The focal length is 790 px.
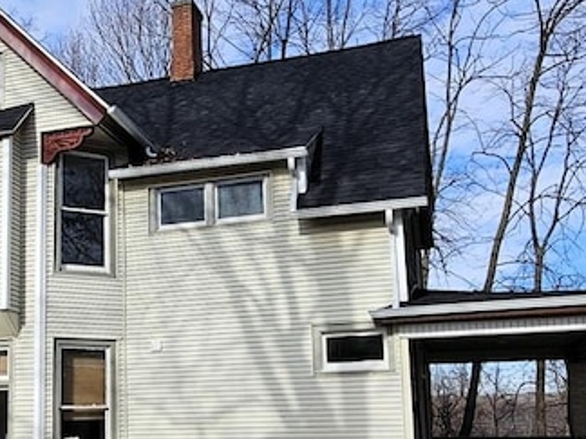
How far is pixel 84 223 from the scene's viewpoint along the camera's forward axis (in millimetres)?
11868

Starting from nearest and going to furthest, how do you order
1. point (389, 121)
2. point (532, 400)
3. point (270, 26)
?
point (389, 121), point (270, 26), point (532, 400)

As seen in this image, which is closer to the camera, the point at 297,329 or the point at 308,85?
the point at 297,329

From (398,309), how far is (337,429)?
6.14 ft

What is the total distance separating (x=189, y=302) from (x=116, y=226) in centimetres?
169

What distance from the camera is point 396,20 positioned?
25504mm

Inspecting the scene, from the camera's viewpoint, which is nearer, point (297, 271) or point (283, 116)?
point (297, 271)

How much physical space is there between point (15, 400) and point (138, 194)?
3.64 m

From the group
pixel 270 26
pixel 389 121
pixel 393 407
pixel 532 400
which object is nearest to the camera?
pixel 393 407

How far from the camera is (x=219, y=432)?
11.2 m

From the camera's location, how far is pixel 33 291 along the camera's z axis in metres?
11.1

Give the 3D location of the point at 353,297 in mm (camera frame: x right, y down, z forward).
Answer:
(838, 1096, 11184)

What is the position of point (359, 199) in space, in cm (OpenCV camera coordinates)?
(89, -27, 1111)

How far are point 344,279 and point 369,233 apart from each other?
731 millimetres

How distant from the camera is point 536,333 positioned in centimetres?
1038

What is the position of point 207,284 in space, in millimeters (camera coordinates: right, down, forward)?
(-1287, 972, 11711)

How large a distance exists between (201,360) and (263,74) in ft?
20.3

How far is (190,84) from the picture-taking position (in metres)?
15.5

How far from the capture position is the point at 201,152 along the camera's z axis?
1226 centimetres

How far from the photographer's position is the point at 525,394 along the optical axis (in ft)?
101

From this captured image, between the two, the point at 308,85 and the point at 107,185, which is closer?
the point at 107,185

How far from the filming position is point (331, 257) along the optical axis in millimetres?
11428

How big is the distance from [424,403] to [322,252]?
3.89 m
